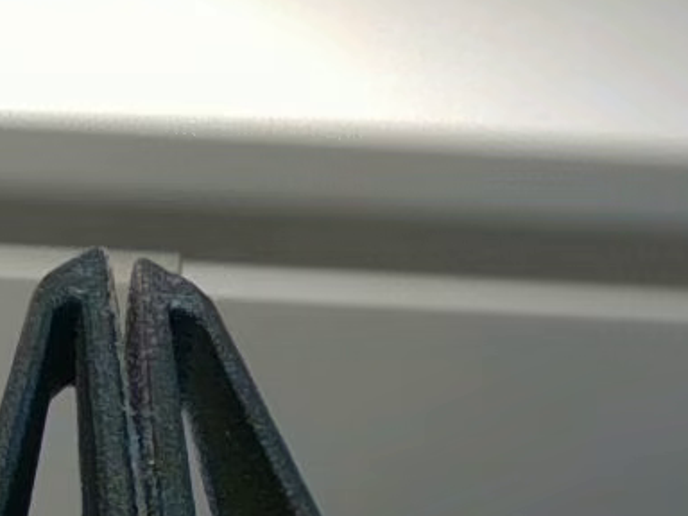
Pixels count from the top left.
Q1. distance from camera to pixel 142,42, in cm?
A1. 33.8 cm.

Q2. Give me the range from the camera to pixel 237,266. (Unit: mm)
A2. 319 mm.

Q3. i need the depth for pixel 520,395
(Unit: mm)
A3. 342 mm.

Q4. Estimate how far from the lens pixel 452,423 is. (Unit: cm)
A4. 34.6 cm.

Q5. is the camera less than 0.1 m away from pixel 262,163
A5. Nope.

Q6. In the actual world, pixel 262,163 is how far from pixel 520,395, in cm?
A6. 9.6 cm.

